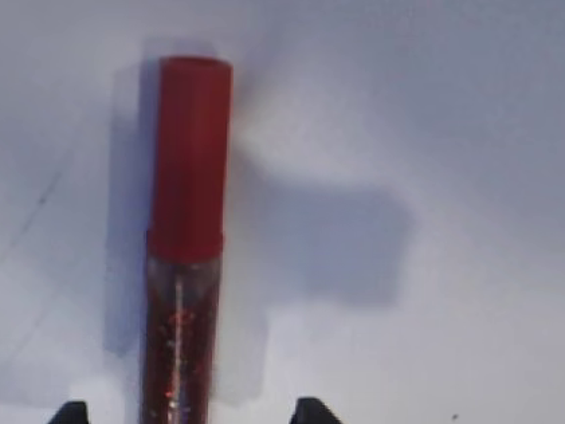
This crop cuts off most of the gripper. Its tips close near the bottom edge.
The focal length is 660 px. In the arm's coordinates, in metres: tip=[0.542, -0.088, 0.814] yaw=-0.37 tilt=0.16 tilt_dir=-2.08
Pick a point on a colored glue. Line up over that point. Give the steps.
Colored glue: at (181, 387)
Spot straight below the gripper: (187, 385)
Error right in the image ~ -0.001 m
Error up in the image ~ 0.000 m
Image right, in the arm's axes = (cos(yaw), sin(yaw)) = (cos(-0.37), sin(-0.37)) = (0.932, -0.362)
Image up, in the arm's axes = (-sin(yaw), cos(yaw)) = (0.362, 0.932)
Move = error right * image right + error up * image up = -0.001 * (0.932, -0.362) + 0.000 * (0.362, 0.932) = (-0.001, 0.000) m
Target = tip + move = (0.542, -0.088) + (-0.001, 0.000) = (0.541, -0.088) m
Distance to move = sqrt((-0.001)**2 + 0.000**2) = 0.001 m
Lined up already (within 0.02 m)? 0.001 < 0.02, so yes
